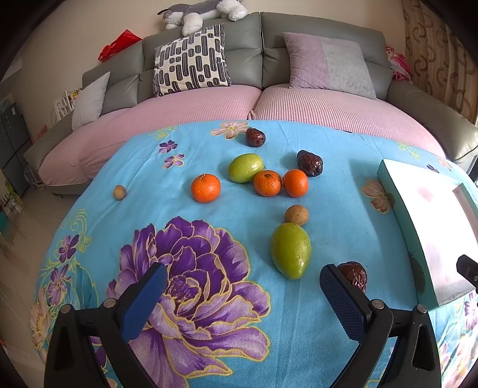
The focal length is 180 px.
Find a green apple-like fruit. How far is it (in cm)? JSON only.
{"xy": [244, 167], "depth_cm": 23.8}
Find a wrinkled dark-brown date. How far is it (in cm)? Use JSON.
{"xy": [354, 272], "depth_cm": 13.3}
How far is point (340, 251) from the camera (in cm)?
17.1
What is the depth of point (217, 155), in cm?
30.1
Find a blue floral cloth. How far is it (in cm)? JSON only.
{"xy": [228, 322], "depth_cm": 13.8}
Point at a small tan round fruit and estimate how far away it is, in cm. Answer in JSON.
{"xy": [298, 214], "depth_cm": 18.5}
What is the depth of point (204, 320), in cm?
13.8
